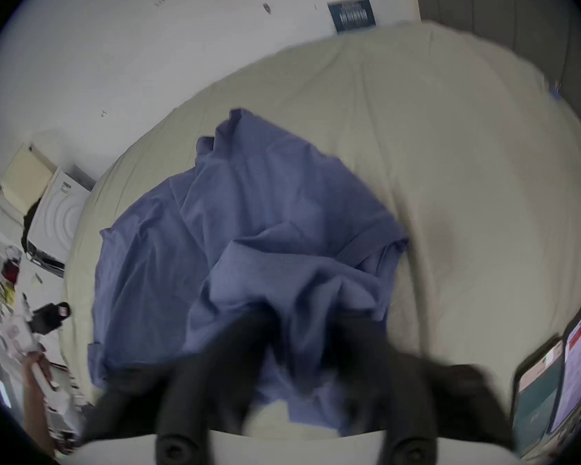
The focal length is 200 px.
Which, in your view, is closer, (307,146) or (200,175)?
(307,146)

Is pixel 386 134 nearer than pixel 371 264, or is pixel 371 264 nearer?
pixel 371 264

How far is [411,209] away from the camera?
15.7cm

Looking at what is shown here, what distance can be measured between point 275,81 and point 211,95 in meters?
0.295

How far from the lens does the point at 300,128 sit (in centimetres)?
25.0

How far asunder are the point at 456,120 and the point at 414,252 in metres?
0.189

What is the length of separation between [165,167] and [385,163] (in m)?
0.436

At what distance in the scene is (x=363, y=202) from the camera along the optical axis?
151 millimetres

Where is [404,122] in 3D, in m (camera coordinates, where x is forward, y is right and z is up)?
(0.189, 0.139, 0.133)

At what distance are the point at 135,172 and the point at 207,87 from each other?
45.7cm

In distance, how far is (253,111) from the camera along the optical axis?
1.058 feet

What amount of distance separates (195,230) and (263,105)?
0.865 ft

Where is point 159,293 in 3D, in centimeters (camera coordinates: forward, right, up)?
(21.5, -17.1, -8.1)

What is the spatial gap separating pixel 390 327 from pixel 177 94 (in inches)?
42.68

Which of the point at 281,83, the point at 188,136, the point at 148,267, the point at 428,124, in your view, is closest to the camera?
the point at 428,124

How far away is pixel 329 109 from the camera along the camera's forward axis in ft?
0.801

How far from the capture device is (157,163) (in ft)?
1.354

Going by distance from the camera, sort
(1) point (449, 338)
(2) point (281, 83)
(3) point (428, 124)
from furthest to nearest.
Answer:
(2) point (281, 83) > (3) point (428, 124) > (1) point (449, 338)

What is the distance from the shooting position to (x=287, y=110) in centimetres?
28.1

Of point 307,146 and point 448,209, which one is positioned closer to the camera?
point 448,209

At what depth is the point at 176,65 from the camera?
545mm

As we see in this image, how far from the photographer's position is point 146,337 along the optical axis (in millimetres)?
201

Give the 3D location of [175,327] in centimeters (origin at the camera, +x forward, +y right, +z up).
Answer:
(19.6, -13.9, -11.5)
